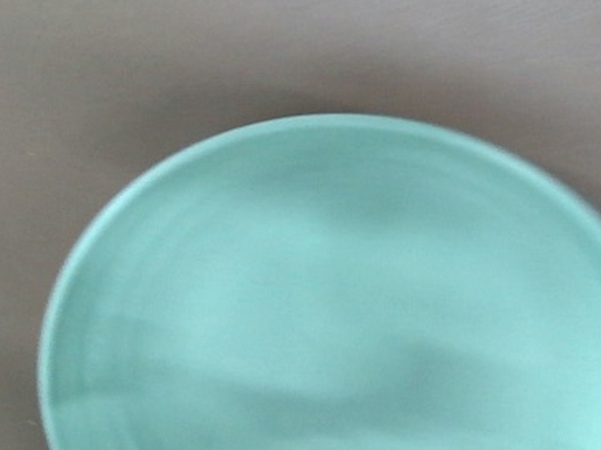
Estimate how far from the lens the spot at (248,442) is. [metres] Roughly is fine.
I'd say 0.23 metres.
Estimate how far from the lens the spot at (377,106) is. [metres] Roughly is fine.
I'd say 0.19 metres.
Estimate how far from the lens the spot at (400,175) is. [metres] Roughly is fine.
I'd say 0.19 metres.
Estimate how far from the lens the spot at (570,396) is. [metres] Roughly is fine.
I'd say 0.20 metres.
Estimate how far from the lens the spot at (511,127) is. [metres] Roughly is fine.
I'd say 0.19 metres.
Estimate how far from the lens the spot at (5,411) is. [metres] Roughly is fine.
I'd say 0.25 metres.
